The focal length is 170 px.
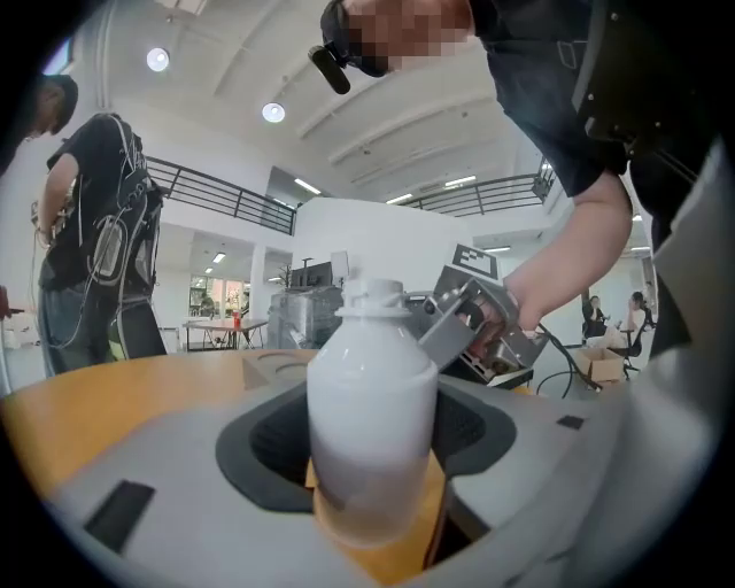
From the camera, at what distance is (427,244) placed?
8.362ft

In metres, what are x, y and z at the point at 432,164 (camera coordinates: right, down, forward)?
(2.435, -4.687, 5.426)

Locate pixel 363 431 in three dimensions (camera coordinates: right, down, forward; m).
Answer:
(-0.001, 0.056, 0.057)

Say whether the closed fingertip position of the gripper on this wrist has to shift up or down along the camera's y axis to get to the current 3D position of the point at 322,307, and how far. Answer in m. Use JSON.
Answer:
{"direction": "down", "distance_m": 0.086}

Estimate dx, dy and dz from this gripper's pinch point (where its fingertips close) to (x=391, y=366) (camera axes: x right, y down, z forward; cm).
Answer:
(0.1, -2.5, -4.9)

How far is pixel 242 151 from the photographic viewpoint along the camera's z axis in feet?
10.989

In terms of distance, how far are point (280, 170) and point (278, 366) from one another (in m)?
6.154

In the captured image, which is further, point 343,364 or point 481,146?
point 481,146

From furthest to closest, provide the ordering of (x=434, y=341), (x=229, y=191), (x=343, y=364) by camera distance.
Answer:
1. (x=229, y=191)
2. (x=434, y=341)
3. (x=343, y=364)

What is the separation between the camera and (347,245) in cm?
342.5

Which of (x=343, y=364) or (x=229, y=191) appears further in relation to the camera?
(x=229, y=191)

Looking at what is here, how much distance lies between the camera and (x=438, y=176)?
590.0 cm

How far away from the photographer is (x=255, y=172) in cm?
374.9

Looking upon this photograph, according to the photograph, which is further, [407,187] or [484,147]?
[407,187]

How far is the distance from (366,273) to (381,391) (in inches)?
120.17

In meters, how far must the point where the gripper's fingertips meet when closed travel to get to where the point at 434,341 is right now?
0.048

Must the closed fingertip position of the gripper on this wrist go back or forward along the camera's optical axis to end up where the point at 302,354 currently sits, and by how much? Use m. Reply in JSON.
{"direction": "forward", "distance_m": 0.548}

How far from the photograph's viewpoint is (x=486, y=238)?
3.564 m

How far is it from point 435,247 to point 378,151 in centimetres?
498.9

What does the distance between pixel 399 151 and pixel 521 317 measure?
22.809 feet

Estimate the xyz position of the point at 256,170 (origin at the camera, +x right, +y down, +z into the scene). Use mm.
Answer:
(-3076, -3331, 3770)

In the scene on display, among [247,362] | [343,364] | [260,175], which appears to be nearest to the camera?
[343,364]

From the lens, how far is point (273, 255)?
463.9 cm

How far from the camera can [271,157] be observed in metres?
4.020

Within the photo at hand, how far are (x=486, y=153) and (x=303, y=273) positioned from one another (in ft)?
23.087

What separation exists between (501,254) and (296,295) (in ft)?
16.681

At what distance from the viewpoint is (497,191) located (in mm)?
3557
